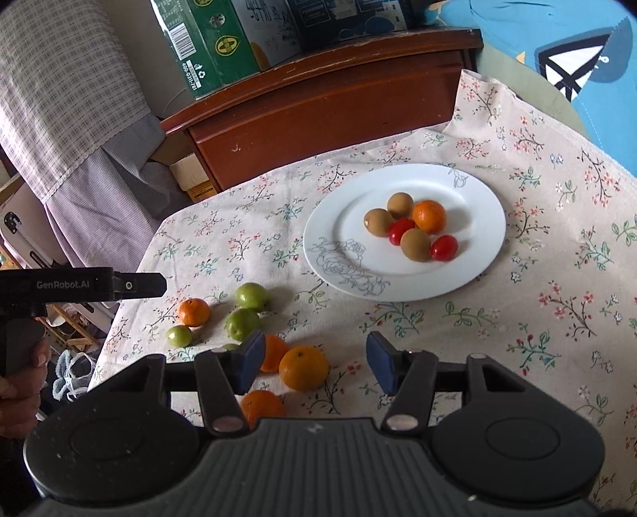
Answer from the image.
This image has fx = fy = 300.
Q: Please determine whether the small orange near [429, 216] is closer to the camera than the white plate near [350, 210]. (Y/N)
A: Y
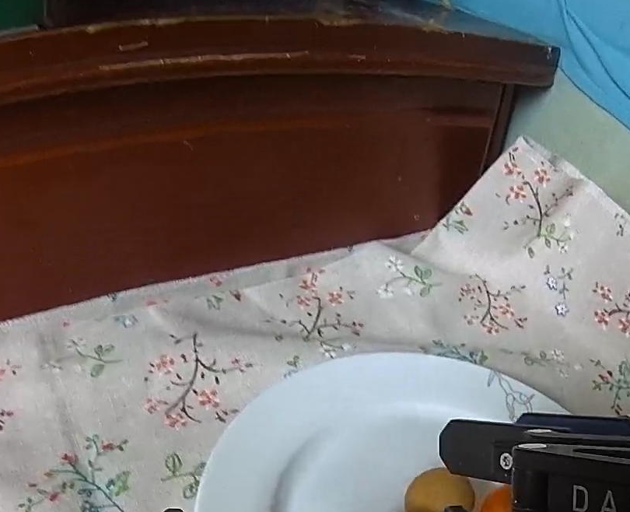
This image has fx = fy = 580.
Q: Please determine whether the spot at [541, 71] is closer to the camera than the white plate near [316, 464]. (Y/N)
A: N
